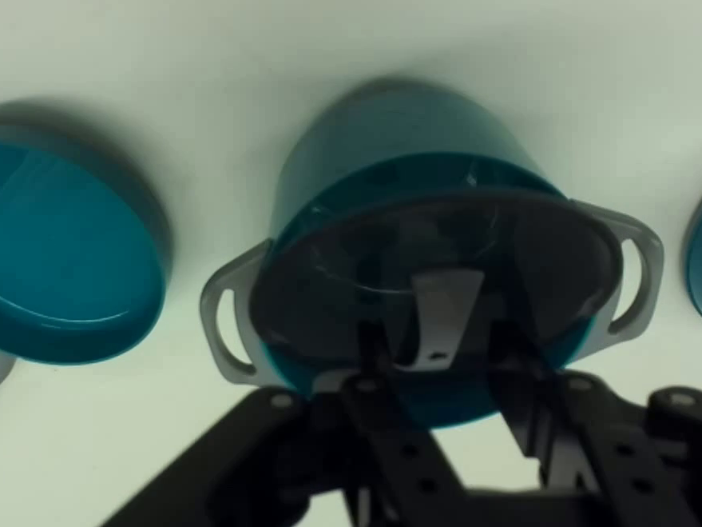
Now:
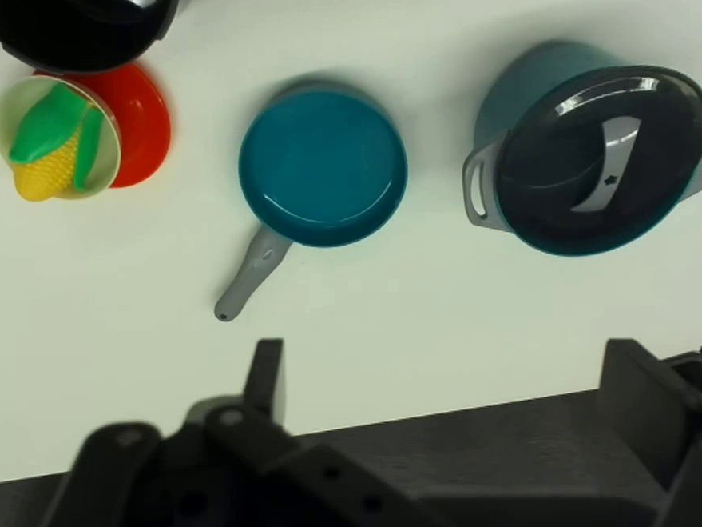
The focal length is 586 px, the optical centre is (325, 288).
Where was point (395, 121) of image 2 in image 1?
[155, 185]
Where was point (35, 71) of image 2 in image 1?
out of view
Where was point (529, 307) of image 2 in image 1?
hidden
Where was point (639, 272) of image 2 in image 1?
hidden
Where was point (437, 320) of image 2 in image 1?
hidden
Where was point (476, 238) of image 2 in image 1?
hidden
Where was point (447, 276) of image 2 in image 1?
hidden
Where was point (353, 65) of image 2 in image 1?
[72, 97]
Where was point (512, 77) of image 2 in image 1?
[317, 138]
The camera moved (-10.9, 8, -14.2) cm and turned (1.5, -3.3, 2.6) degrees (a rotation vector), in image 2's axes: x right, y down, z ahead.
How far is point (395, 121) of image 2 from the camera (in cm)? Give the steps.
In image 1: (155, 185)
Lens distortion: small
With the camera's turn undone = (155, 185) rotated by (-1.5, 3.3, -2.6) degrees = (188, 209)
Disparity in x = 188 − 395 = -207 px
Pixels from centre = 188 − 325 = -137 px
Depth = (focal length × move right − pixels from centre × move ahead) / disparity = (586 × (-10.9) − (-137) × (-14.2)) / (-207) = (-6387.4 − 1945.4) / (-207) = -8332.8 / (-207) = 40.3 cm
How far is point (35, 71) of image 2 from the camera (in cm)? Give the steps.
In image 1: out of view, so can't triangulate
Depth ≈ 38.8 cm
